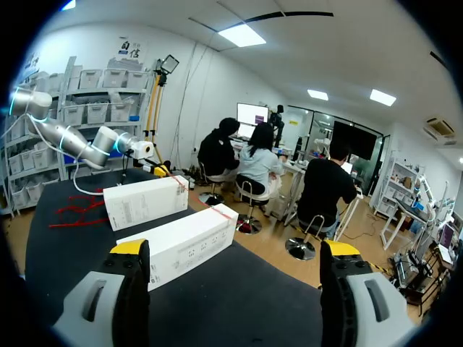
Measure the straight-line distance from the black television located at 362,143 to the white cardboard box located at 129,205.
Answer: Taking depth into account, the black television located at 362,143 and the white cardboard box located at 129,205 are 216.1 centimeters apart.
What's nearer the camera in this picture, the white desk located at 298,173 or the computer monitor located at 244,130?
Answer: Of the white desk located at 298,173 and the computer monitor located at 244,130, the one in front from the camera's view is the white desk.
